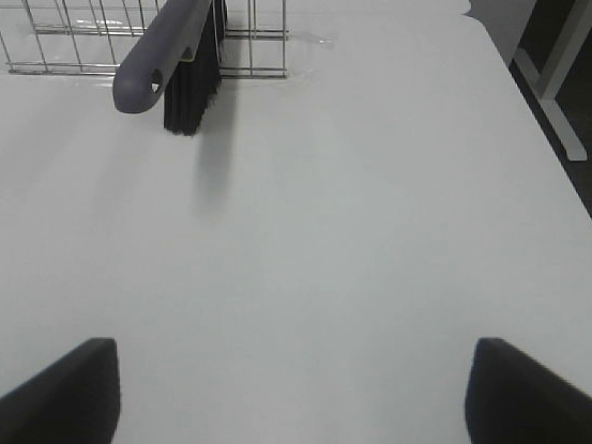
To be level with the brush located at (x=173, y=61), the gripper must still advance thirty-one centimetres.
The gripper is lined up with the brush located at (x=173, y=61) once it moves eight centimetres to the left and five centimetres up.
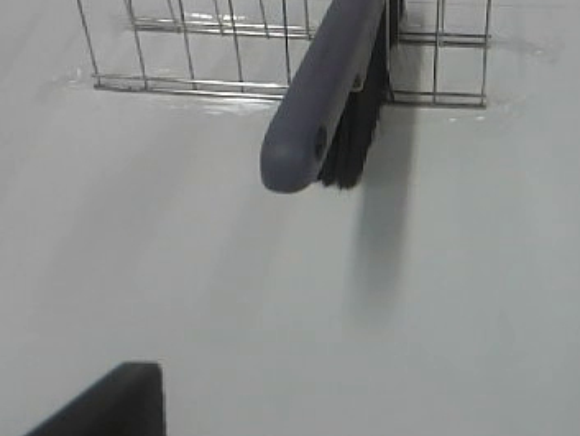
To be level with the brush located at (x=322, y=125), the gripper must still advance twenty-nine centimetres.
